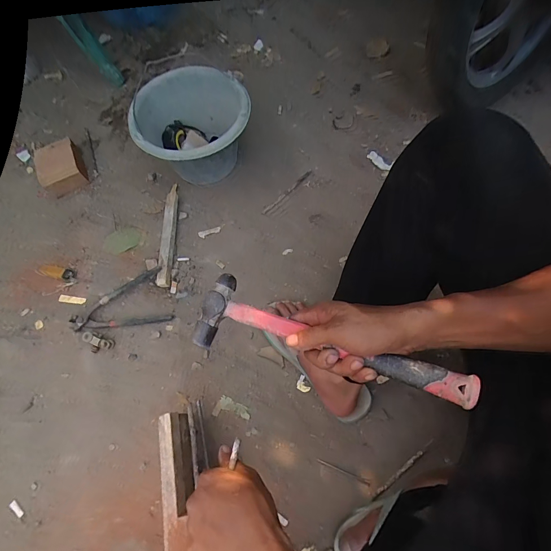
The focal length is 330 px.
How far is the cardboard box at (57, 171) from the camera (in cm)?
85.9
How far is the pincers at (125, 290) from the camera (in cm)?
72.1
